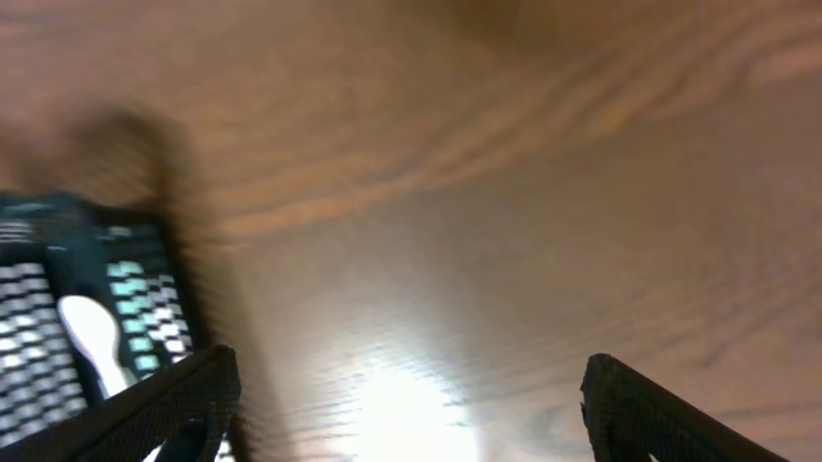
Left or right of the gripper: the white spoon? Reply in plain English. Compared with the jaws, the white spoon is off to the left.
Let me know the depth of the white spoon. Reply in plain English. The camera sees the white spoon at a depth of 323 mm.
